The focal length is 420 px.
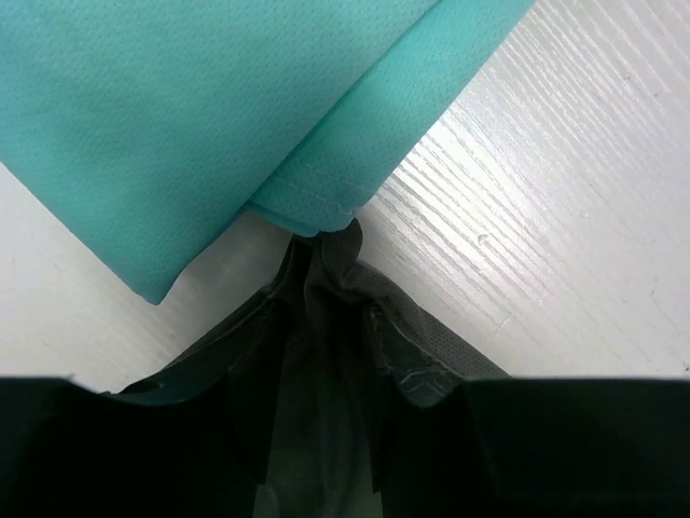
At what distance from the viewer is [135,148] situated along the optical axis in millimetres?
92

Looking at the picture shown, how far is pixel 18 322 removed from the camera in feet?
0.506

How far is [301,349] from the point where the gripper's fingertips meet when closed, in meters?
0.016

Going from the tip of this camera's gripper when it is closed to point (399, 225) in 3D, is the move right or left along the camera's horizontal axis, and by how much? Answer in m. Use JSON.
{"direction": "right", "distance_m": 0.027}

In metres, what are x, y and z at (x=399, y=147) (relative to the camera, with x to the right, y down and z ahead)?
(0.015, -0.028, 0.103)

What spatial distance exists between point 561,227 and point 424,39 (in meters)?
0.086

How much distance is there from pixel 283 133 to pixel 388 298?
0.074m

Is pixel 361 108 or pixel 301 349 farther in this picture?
pixel 301 349

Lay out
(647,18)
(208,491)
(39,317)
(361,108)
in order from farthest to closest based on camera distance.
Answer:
(39,317) → (647,18) → (361,108) → (208,491)

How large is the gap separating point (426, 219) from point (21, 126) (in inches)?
4.49

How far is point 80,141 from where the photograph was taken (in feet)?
0.303

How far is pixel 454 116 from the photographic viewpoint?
5.40 inches

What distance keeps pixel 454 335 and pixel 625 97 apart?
9.6cm

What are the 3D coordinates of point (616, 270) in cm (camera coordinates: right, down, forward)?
(9.8, 0.3, 14.7)

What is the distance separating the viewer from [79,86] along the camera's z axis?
0.290ft

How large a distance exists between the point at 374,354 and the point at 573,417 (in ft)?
0.223

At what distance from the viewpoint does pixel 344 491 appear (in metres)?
0.163

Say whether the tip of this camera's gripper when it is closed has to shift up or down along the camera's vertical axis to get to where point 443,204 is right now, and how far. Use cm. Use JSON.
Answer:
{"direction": "up", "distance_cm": 3.7}

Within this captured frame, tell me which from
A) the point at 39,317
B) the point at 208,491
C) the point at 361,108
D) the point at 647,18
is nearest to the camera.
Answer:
the point at 208,491

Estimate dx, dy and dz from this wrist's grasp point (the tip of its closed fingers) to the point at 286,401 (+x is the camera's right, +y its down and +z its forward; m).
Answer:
(-0.013, 0.034, 0.005)

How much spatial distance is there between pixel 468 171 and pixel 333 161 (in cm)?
6.0

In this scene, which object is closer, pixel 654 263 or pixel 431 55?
pixel 431 55

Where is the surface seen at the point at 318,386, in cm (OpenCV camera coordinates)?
(-0.7, 4.5, 15.4)

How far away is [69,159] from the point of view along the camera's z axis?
3.69 inches

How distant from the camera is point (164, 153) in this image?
0.092 meters

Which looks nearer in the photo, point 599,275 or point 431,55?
point 431,55

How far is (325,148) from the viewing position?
0.324ft
